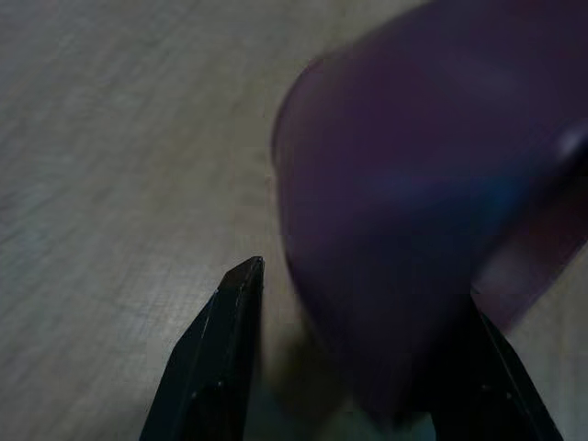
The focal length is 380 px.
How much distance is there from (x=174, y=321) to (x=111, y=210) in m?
0.043

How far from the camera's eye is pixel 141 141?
135mm

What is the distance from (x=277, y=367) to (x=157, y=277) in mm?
45

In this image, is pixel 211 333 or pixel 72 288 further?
pixel 72 288

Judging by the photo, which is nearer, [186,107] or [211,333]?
[211,333]

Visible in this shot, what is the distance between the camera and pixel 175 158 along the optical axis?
0.439ft

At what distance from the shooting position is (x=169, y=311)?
4.33 inches

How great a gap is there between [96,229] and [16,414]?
0.171 feet

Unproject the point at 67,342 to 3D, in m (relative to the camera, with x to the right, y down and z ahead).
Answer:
(-0.063, 0.033, 0.103)

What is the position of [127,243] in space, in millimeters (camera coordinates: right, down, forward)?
(-53, 7, 118)

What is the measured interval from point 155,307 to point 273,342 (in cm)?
3.7

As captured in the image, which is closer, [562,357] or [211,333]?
[211,333]

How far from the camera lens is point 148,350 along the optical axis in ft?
0.345

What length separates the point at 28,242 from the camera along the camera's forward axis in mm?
114

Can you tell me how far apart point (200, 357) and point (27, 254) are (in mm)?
77

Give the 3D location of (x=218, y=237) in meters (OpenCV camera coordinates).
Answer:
(-0.025, 0.006, 0.123)

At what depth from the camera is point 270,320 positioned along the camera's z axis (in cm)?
10.1

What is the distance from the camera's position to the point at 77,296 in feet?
0.357

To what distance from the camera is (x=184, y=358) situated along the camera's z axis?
71 mm

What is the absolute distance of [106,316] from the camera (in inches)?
4.23
